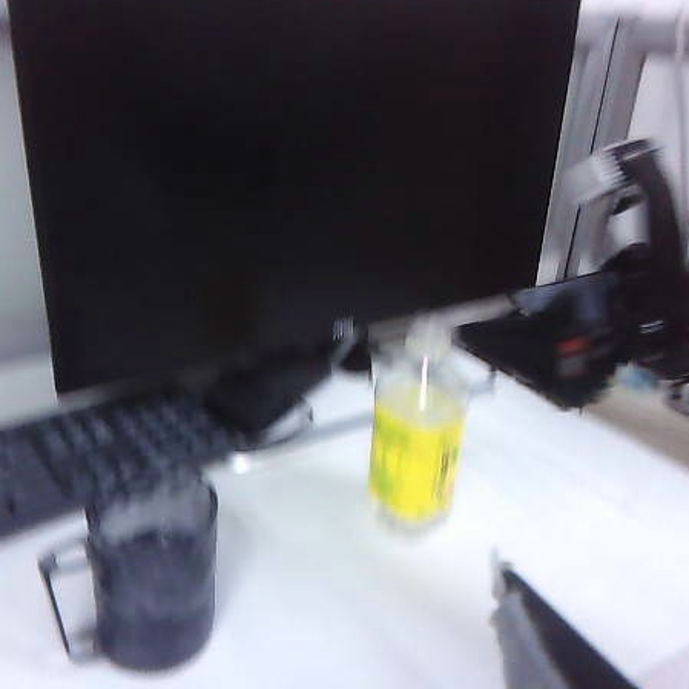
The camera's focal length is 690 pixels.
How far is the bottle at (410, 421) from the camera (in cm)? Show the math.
Real size ≈ 6.3 cm
Opposite edges: (374, 419), (461, 424)
Size in pixels = √((461 - 374)² + (424 - 419)²) = 87 px
Depth = focal length · real size / size in pixels = 690 · 6.3 / 87 = 50.0 cm
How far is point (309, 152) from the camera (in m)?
0.578
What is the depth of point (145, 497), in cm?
44.6
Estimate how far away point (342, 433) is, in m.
0.664
